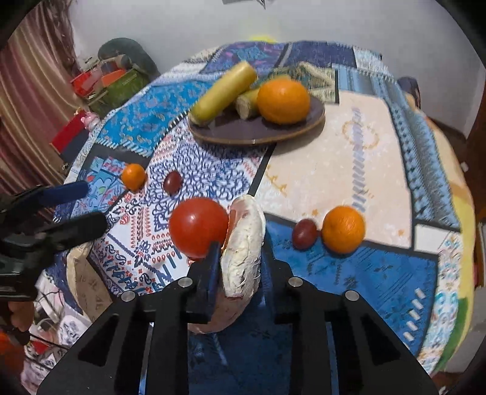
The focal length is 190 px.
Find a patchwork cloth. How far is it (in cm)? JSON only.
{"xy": [373, 139], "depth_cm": 18.7}
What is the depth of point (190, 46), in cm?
103.0
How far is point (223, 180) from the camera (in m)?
0.20
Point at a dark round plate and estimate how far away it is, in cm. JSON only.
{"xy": [228, 129], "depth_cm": 24.4}
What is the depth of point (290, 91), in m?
0.19
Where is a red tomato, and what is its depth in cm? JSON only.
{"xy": [198, 222], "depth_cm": 13.2}
